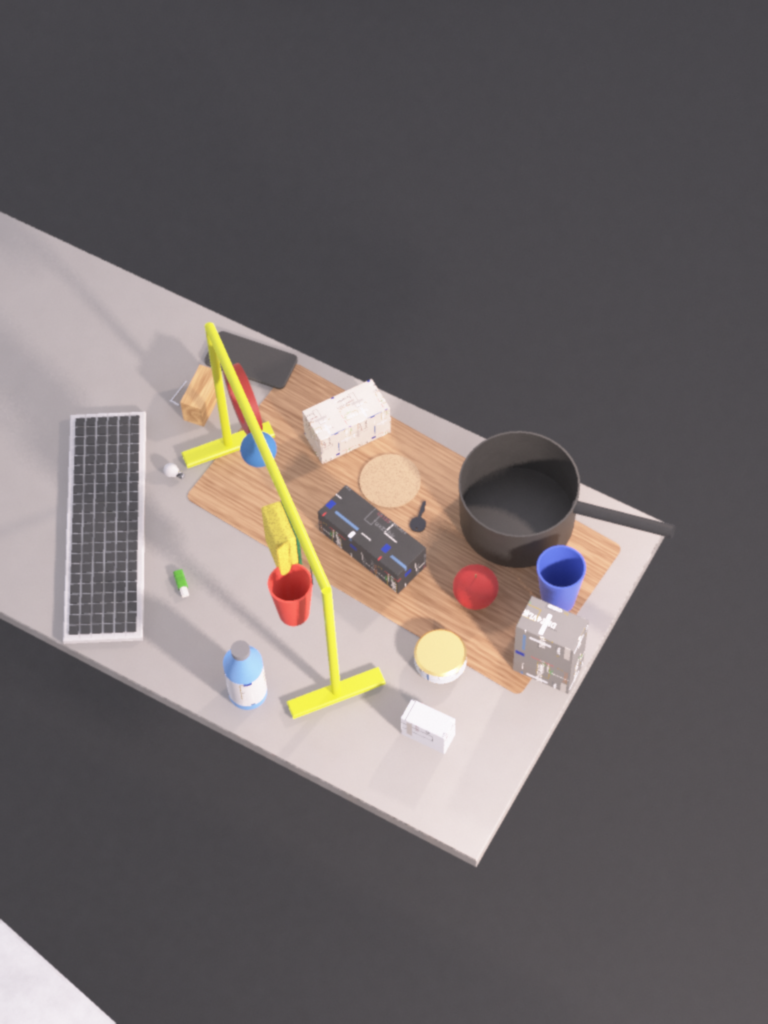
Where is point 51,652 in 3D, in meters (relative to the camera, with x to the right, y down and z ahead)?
(-0.682, 0.288, 4.672)

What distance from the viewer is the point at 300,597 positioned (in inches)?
140.78

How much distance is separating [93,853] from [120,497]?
0.927 metres

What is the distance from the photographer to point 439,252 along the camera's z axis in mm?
5134

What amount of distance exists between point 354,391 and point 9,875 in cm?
127.3

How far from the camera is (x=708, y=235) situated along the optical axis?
514.1cm

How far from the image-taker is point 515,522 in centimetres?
383.0

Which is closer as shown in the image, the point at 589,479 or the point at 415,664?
the point at 415,664

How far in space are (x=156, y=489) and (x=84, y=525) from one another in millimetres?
140

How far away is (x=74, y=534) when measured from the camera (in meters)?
3.824

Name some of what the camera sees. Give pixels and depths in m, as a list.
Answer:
- pot (527,500): 3.849 m

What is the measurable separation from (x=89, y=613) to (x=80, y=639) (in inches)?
1.91

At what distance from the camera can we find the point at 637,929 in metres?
4.362

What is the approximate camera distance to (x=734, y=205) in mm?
5179

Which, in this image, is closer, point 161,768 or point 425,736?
point 425,736

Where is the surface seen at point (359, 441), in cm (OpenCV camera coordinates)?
(-4.2, -12.1, 389.6)

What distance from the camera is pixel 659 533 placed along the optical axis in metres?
3.667
